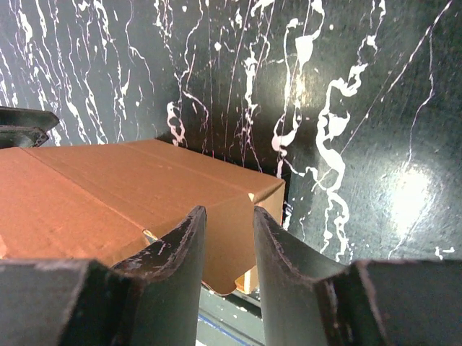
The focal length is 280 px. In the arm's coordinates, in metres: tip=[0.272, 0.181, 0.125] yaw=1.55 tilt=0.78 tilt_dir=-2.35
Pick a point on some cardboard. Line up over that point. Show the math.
Cardboard: pixel (85, 201)
Spot straight below the gripper: (311, 159)
Gap right in the image ≈ -0.083 m
Gap up in the image ≈ -0.003 m
Image right, in the arm's axes = (cos(yaw), sin(yaw)) = (cos(1.55), sin(1.55)) = (0.021, 1.000)
Image up, in the arm's axes = (-sin(yaw), cos(yaw)) = (-1.000, 0.021)
Move = gap right × image right + gap up × image up = -0.083 × (0.021, 1.000) + (-0.003) × (-1.000, 0.021) = (0.001, -0.083) m
New position = tip + move = (0.272, 0.181) + (0.001, -0.083) = (0.273, 0.098) m
Length of the move = √(0.001² + (-0.083)²) = 0.083 m
Lined up before the move (within 0.02 m)? 0.083 ≥ 0.02, so no
